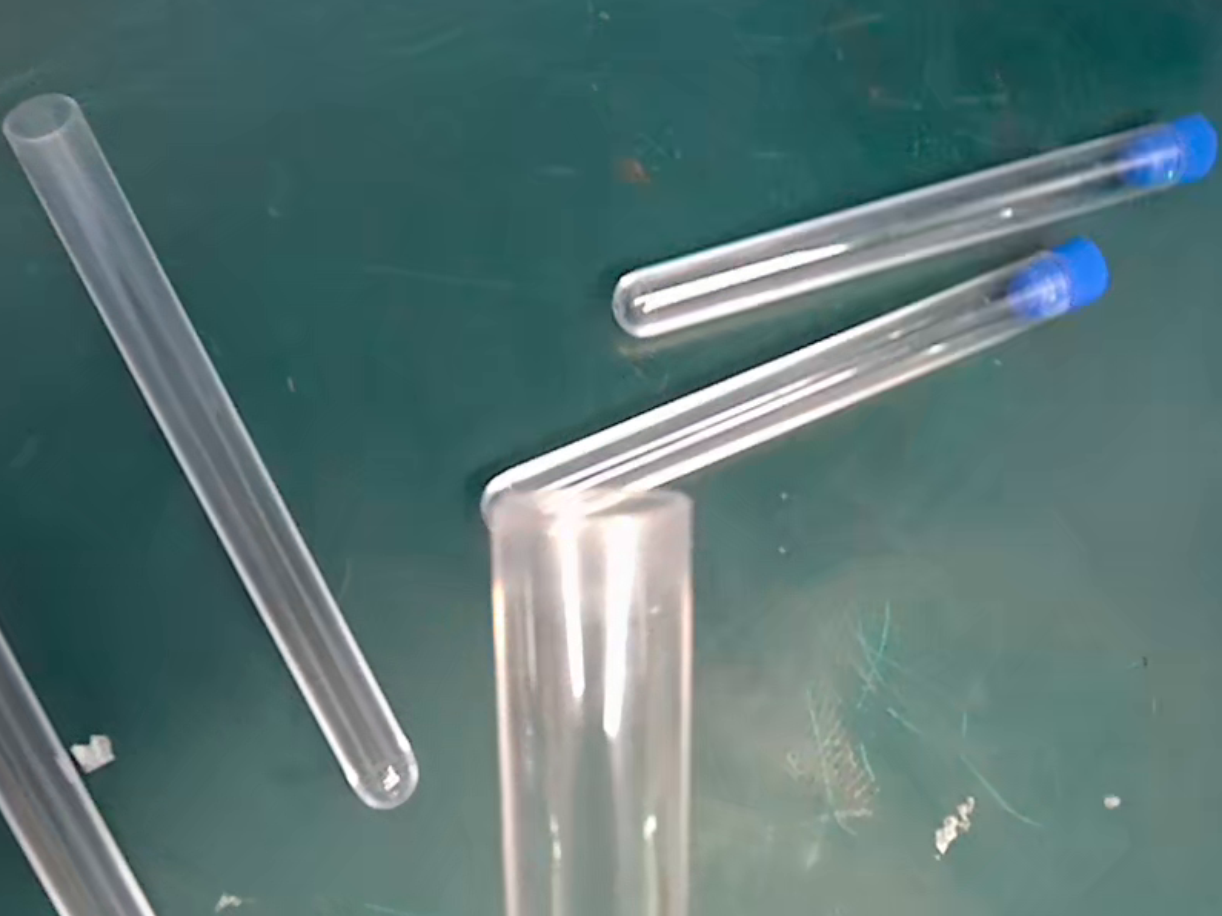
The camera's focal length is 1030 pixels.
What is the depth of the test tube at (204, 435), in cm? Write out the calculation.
Actual size: about 15.5 cm
Opposite edges: (32, 101), (397, 806)
Size in pixels = sqrt((397 - 32)^2 + (806 - 101)^2) = 794 px
Distance from the camera = focal length * actual size / size in pixels = 1030 * 15.5 / 794 = 20.1 cm
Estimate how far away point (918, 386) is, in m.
0.246
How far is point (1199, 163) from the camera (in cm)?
26.7
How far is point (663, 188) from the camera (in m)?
0.238
